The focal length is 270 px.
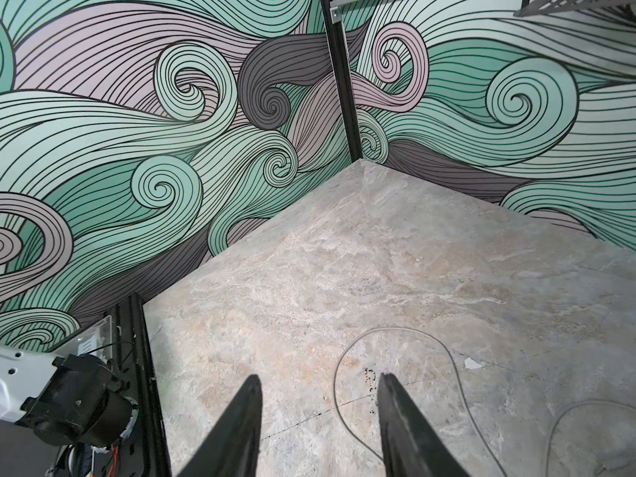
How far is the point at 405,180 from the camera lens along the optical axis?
0.71 metres

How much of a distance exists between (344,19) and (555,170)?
0.56 m

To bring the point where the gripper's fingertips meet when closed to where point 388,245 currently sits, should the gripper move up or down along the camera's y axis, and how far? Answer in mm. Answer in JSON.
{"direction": "up", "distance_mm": 35}

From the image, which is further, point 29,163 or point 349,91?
point 349,91

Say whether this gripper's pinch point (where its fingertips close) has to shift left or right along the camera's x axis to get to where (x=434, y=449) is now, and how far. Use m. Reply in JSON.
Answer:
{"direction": "right", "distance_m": 0.027}

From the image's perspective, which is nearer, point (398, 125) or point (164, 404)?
point (164, 404)

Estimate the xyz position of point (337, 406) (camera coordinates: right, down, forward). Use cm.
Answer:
(2.8, 21.9, 37.8)

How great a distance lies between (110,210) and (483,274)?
29.65 inches

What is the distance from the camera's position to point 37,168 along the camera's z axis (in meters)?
0.49

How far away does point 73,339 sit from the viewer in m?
0.61

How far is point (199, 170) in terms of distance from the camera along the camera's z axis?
653 mm

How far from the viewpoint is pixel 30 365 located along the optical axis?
0.33 metres

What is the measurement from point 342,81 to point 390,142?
8.36 inches

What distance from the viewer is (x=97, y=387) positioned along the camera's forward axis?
37.1 centimetres

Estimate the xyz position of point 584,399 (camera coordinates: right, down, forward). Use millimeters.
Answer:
(310, 175, 312)

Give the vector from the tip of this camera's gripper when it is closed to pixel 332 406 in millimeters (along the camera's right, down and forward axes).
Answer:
(22, 171, 285)

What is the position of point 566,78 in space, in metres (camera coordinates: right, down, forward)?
(0.372, -0.225, 0.397)

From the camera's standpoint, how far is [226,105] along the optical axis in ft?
2.06

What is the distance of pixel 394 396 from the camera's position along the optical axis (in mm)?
81

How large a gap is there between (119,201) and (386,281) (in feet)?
1.93

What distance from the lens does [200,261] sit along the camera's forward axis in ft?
2.46

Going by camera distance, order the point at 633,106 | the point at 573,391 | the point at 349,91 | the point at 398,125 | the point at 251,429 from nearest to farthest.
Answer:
the point at 251,429
the point at 573,391
the point at 633,106
the point at 398,125
the point at 349,91

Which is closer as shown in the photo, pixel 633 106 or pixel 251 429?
pixel 251 429

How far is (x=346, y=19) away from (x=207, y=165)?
48.1cm

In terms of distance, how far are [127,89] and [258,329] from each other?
50.4cm

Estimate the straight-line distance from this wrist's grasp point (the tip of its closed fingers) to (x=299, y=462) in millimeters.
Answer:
332

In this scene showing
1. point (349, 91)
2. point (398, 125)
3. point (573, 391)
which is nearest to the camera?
point (573, 391)
